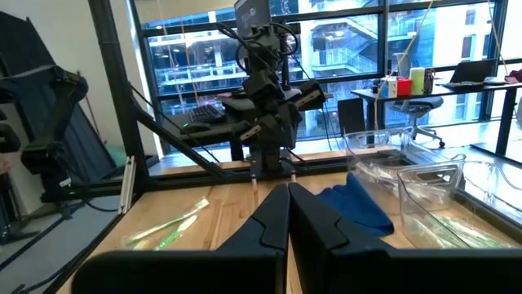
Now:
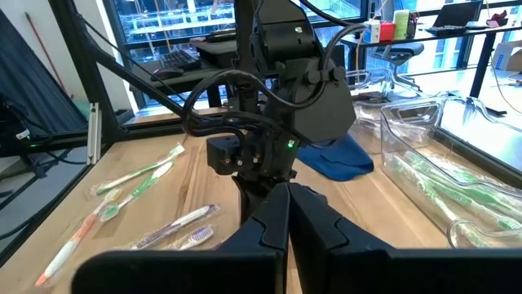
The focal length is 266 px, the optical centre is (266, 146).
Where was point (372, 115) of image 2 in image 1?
[390, 174]
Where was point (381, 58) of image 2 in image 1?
[400, 110]
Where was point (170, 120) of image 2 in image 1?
[195, 173]
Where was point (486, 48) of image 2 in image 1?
[508, 103]
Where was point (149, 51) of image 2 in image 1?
[178, 101]
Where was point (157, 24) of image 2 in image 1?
[186, 77]
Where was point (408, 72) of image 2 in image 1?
[428, 123]
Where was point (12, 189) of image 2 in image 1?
[39, 230]
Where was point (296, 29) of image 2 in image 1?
moved
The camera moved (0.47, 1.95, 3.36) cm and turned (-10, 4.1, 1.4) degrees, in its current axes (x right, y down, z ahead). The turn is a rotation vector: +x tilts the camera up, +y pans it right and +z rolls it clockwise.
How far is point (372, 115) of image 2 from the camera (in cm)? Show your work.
In image 1: (390, 174)
Lens distortion: small
With the camera's turn undone = (390, 174) rotated by (10, -4.1, -1.4) degrees = (367, 125)
Disparity in y = 125 - 115 = 10 px
Pixels from centre = 125 - 146 = -21 px
Depth = (focal length × move down - pixels from centre × move ahead) / disparity = (266 × 1.95 - (-21) × 3.36) / 10 = (518.7 - (-70.56)) / 10 = 589.26 / 10 = 58.9 cm
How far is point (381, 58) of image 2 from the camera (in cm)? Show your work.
In image 1: (400, 110)
Lens distortion: small
With the camera's turn undone = (400, 110) rotated by (10, -4.1, -1.4) degrees = (380, 60)
Disparity in y = 60 - 58 = 2 px, too small to triangulate
Depth by eye ≈ 311.3 cm
